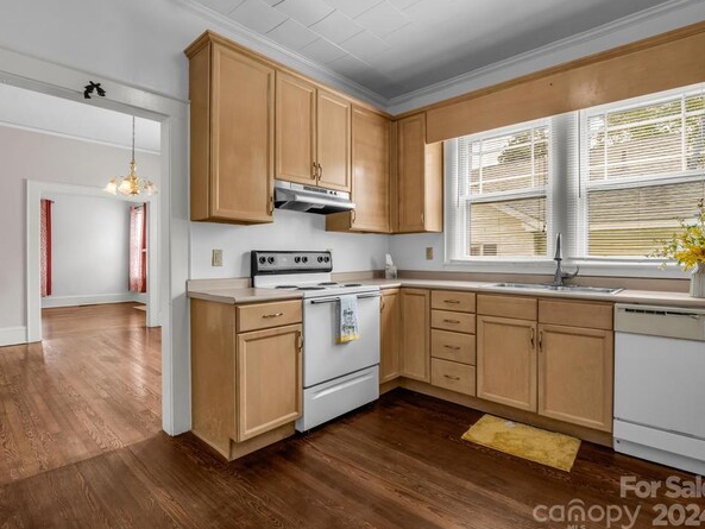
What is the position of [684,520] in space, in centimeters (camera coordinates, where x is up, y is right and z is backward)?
(-113, 148, -167)

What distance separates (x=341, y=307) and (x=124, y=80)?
76.2 inches

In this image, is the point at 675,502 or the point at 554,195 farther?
the point at 554,195

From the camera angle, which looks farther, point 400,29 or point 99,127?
point 99,127

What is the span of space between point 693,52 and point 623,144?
653 mm

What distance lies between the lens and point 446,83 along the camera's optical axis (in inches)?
143

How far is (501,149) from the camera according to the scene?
3409 millimetres

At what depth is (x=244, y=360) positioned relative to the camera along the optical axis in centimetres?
219

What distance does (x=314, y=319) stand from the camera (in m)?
2.55

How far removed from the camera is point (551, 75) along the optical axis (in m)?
2.77

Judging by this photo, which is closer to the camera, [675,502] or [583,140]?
[675,502]

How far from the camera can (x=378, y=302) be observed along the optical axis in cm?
306

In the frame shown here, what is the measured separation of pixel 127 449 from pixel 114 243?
827cm

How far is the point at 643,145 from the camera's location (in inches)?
106

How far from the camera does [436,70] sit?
346cm

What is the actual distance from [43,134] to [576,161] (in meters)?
6.21

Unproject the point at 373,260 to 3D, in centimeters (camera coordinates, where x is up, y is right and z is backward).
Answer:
(4, 23, -400)

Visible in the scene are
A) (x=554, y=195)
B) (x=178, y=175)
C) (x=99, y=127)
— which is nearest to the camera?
(x=178, y=175)

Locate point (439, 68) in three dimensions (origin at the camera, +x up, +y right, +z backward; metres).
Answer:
(1.77, 0.79, -3.41)

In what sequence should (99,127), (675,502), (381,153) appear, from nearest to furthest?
(675,502), (381,153), (99,127)

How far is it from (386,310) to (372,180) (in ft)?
4.04

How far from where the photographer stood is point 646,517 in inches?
66.9

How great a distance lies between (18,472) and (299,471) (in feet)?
4.87
